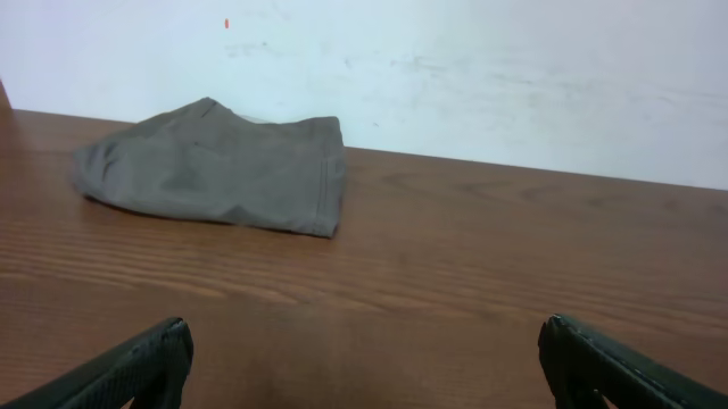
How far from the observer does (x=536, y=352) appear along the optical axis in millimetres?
303

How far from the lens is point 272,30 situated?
1.710 feet

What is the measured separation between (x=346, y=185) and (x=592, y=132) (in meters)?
0.415

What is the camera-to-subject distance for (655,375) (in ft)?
0.204

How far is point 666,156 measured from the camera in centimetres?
61.6

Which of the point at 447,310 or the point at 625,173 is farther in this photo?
the point at 625,173

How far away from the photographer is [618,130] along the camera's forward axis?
1.944 ft

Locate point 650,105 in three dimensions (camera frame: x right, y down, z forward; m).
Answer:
(0.444, -0.157, 0.572)

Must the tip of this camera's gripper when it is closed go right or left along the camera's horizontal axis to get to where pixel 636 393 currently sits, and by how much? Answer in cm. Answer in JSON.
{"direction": "right", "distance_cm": 4.8}

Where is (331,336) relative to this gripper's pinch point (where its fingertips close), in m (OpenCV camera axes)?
(-0.027, 0.071, 0.197)

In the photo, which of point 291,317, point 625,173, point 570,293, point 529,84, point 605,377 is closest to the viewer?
point 605,377

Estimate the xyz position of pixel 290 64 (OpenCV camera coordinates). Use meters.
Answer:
(-0.112, -0.208, 0.544)

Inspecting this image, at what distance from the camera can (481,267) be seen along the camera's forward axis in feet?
1.274

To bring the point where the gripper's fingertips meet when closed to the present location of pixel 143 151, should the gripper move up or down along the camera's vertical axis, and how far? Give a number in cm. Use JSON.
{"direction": "up", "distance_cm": 9.3}

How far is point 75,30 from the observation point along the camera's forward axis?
0.523 meters

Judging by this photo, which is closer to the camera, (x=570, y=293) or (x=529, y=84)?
(x=570, y=293)

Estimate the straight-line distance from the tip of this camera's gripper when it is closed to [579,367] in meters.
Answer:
0.050

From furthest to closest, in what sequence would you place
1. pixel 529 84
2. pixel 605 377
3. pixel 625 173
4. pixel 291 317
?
pixel 625 173 > pixel 529 84 > pixel 291 317 > pixel 605 377

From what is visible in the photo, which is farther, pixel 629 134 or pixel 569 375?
pixel 629 134

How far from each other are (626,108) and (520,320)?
0.445 m

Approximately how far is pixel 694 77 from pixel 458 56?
359 mm

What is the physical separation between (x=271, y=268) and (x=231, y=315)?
62mm

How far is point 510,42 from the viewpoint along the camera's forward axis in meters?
0.527

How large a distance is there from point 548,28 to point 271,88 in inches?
16.19

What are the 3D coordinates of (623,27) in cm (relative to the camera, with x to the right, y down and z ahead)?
(36.4, -25.1, 51.6)

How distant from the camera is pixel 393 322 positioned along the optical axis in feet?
1.026

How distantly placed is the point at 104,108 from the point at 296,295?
1.626ft
